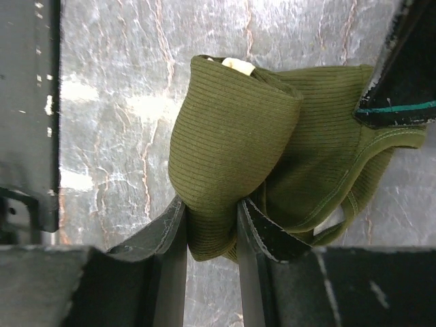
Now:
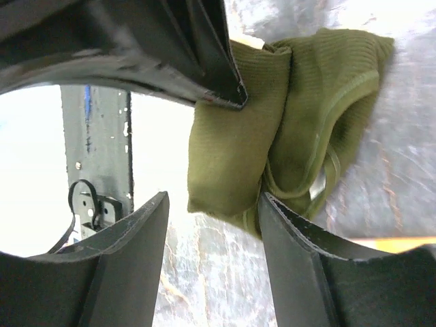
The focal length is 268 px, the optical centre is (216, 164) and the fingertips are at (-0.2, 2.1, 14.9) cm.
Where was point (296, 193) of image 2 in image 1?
[294, 230]
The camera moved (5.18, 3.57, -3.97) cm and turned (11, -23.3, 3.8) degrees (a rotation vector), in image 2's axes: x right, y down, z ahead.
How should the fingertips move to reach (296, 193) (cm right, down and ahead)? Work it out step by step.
Match in image 1: (294, 230)
Lens distortion: small
Corrected for the turn = (294, 230) rotated by (-11, 23.3, -3.8) degrees = (460, 303)
Disparity in x = 460 - 296 = 164 px
Pixels from centre = 460 - 216 = 244 px
Depth = (focal length * move right - pixels from centre * move ahead) / disparity = (268 * 5.18 - 244 * (-3.97)) / 164 = (1388.24 - (-968.68)) / 164 = 2356.92 / 164 = 14.4 cm
Right of the camera = (x - centre x) * depth / focal length = (296 - 216) * 14.4 / 268 = 4.3 cm
Down from the camera = (y - centre y) * depth / focal length = (193 - 164) * 14.4 / 268 = 1.6 cm
Offset = (right, down, depth) - fingertips = (4.3, 1.6, 14.4) - (-0.2, 2.1, 14.9) = (4.5, -0.5, -0.5) cm
Between the fingers? maybe
